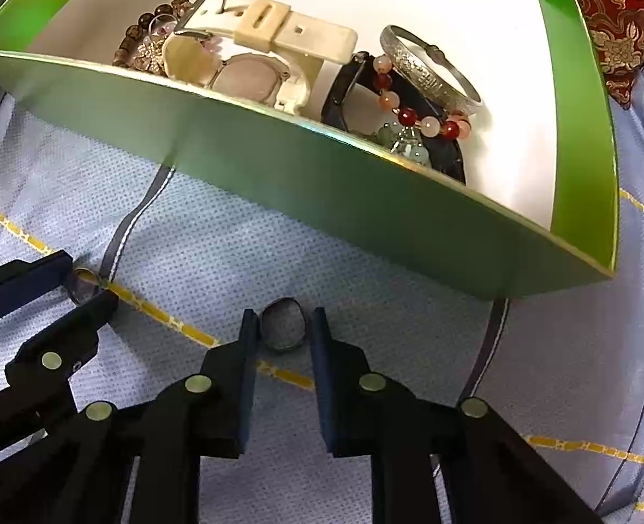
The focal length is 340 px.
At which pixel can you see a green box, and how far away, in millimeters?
(346, 184), 87 millimeters

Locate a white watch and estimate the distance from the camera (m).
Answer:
(259,42), 0.089 m

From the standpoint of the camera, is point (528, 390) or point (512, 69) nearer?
point (528, 390)

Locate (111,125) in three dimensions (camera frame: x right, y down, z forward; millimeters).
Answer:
(-84, -54, 108)

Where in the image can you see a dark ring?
[285,328]

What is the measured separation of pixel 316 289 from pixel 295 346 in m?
0.02

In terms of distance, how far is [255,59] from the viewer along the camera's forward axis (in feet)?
0.43

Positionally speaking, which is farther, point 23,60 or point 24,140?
point 24,140

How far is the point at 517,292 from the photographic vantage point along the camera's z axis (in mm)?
111

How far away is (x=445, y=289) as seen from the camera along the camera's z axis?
138mm

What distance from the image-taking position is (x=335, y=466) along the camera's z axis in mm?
120

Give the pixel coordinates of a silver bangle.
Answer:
(428, 64)

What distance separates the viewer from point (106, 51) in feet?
0.47

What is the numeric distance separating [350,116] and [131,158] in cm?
10.7

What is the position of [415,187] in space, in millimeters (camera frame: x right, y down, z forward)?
(22, -17, 73)

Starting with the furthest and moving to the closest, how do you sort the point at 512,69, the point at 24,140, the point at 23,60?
the point at 512,69 > the point at 24,140 > the point at 23,60

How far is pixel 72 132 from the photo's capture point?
0.14 metres

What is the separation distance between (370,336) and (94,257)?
126 mm

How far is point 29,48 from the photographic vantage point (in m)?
0.10

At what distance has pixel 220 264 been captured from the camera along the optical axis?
5.23 inches

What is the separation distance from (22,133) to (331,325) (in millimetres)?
211
